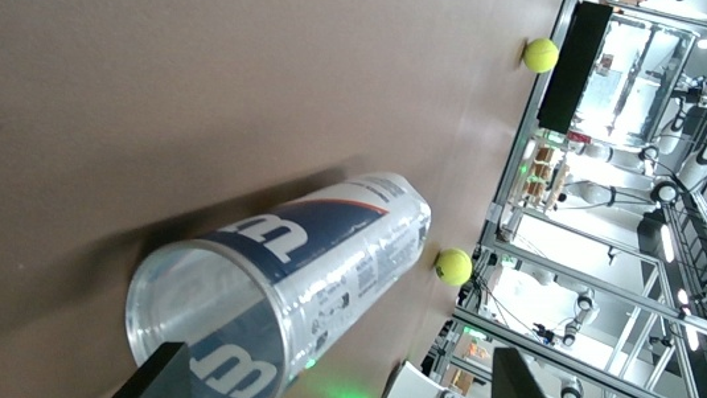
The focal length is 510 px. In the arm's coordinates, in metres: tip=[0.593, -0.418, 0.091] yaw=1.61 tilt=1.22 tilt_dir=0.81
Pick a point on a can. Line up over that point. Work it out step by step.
Can: at (194, 300)
Going straight down, the gripper lands at: (121, 262)
Error right in the picture: about 0.011 m
Error up in the picture: about -0.033 m
Picture right, in the arm's axes = (cos(yaw), sin(yaw)) = (cos(1.61), sin(1.61)) = (-0.039, 0.999)
Picture up, in the arm's axes = (-sin(yaw), cos(yaw)) = (-0.999, -0.039)
Move = error right * picture right + error up * picture up = 0.011 * (-0.039, 0.999) + (-0.033) * (-0.999, -0.039) = (0.033, 0.012) m
Target = tip + move = (0.593, -0.418) + (0.033, 0.012) = (0.626, -0.406) m
Distance to move = sqrt(0.033^2 + 0.012^2) = 0.035 m
Already lined up (within 0.02 m)? 0.035 >= 0.02, so no
